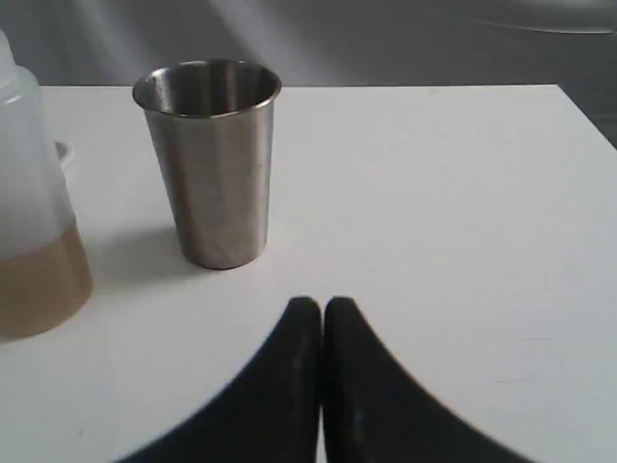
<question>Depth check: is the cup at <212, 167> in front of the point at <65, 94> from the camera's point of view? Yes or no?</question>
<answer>Yes.</answer>
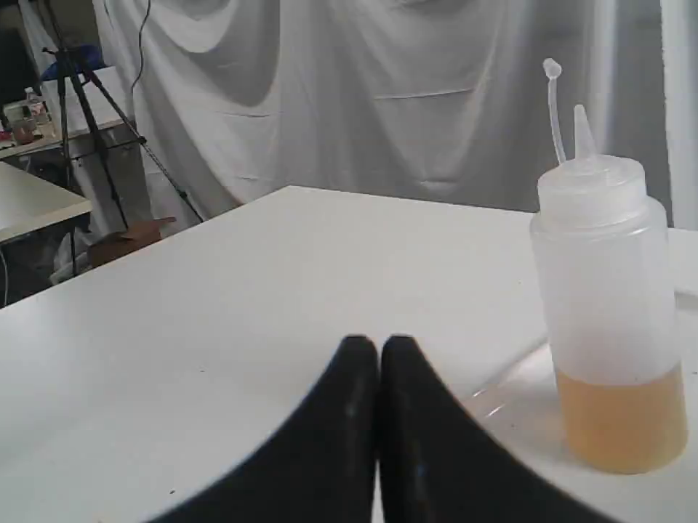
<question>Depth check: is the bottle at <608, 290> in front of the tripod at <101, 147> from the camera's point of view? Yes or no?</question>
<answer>Yes.</answer>
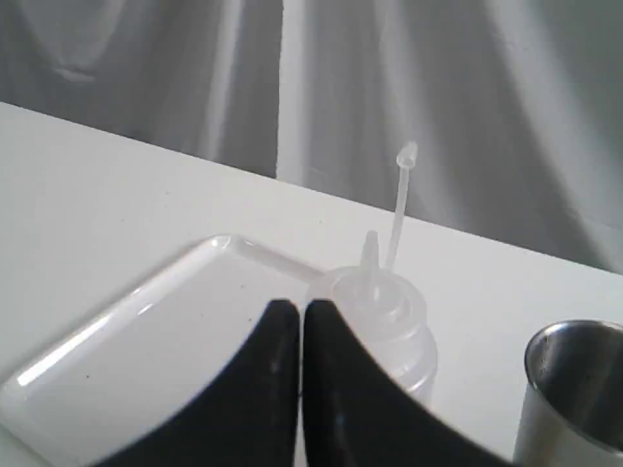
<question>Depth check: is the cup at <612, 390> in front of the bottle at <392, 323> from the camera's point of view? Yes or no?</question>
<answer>No.</answer>
